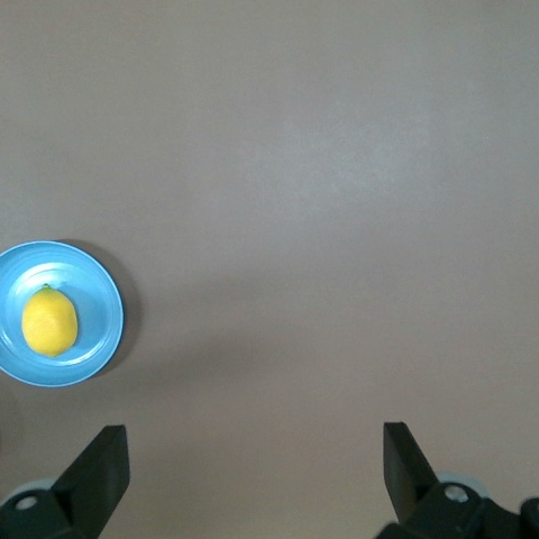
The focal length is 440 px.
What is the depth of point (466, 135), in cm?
58.3
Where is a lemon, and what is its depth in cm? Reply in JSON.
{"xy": [49, 322], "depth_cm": 53.2}
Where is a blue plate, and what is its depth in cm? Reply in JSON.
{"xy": [17, 274], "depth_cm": 57.5}
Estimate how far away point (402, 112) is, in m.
0.58
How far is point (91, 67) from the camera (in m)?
0.56
